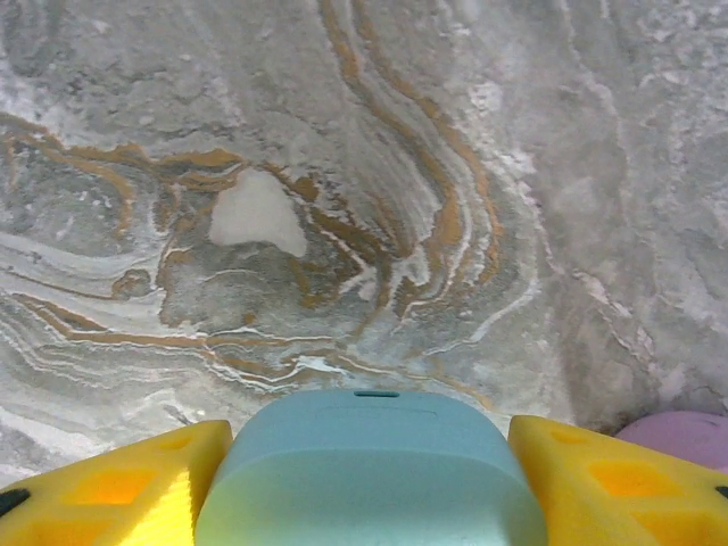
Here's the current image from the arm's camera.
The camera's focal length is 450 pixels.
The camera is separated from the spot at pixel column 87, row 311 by 10.3 centimeters.
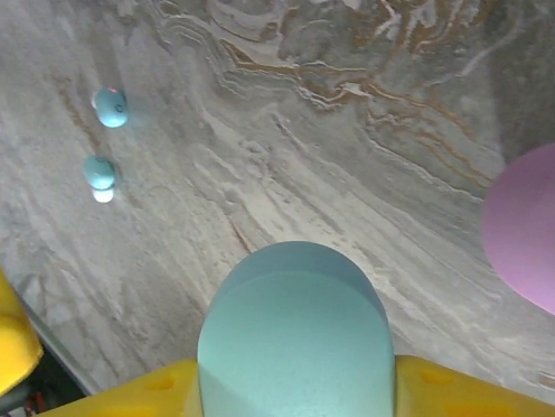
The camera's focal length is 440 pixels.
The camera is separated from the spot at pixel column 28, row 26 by 31.3 centimeters.
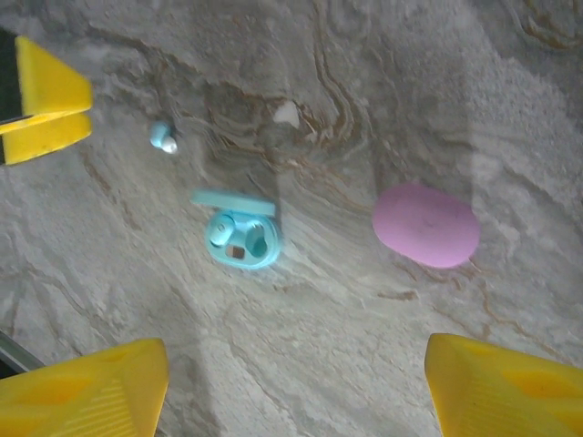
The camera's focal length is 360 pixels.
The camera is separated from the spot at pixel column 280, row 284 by 25.7 centimeters.
